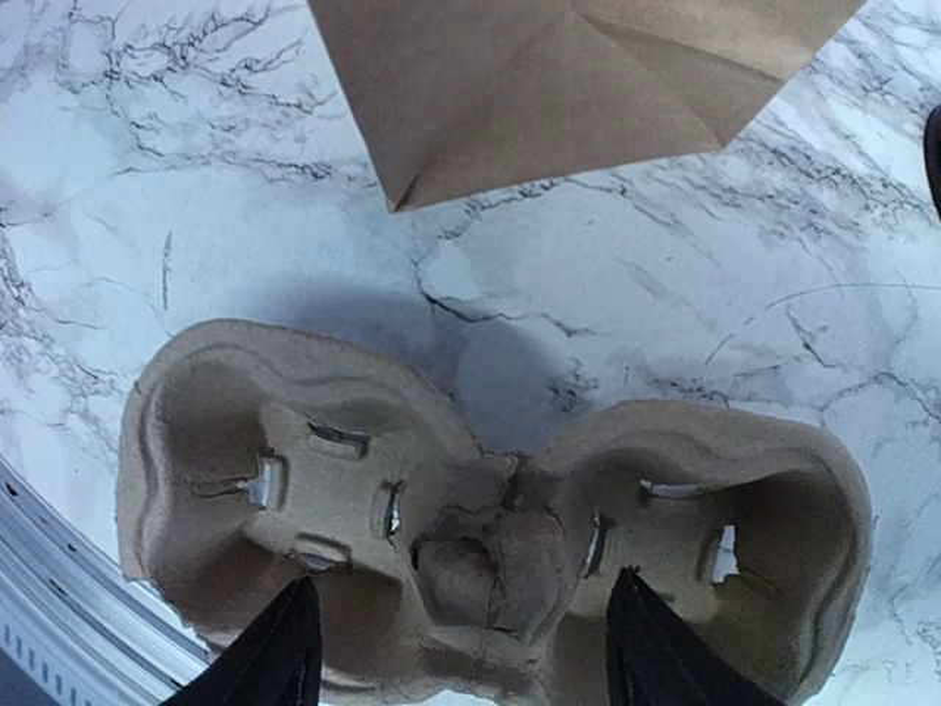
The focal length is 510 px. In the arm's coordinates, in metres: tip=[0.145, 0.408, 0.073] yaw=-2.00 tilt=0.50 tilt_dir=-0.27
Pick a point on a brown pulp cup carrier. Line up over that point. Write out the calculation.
Brown pulp cup carrier: pixel (285, 455)
Spot straight below the gripper: (469, 573)
Offset right in the picture ≈ -0.063 m
Offset up in the picture ≈ 0.020 m
Picture right, in the arm's axes = (cos(yaw), sin(yaw)) = (cos(-2.00), sin(-2.00)) = (-0.416, -0.909)
Picture up, in the arm's axes = (-sin(yaw), cos(yaw)) = (0.909, -0.416)
Move = offset right * picture right + offset up * picture up = -0.063 * (-0.416, -0.909) + 0.020 * (0.909, -0.416) = (0.044, 0.049) m
New position = tip + move = (0.145, 0.408) + (0.044, 0.049) = (0.189, 0.457) m
Distance to move = sqrt(0.044^2 + 0.049^2) = 0.066 m
Lined up already (within 0.02 m)? 0.066 >= 0.02, so no
